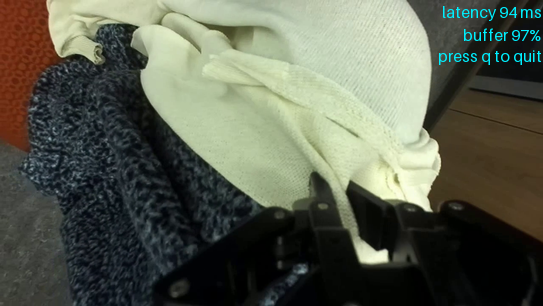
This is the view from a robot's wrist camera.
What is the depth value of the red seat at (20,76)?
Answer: 593 millimeters.
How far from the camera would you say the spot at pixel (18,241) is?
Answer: 1231 millimeters.
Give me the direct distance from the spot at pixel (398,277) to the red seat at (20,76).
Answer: 744 millimeters.
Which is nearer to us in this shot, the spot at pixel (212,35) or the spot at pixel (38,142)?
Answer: The spot at pixel (212,35).
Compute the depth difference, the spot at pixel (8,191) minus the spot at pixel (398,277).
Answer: 1067 millimeters.
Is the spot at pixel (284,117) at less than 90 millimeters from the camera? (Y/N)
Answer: N.
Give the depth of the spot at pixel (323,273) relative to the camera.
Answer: 83 millimeters.
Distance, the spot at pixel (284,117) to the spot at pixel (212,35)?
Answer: 174 millimeters.
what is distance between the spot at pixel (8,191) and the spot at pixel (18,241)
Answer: 223 millimeters.
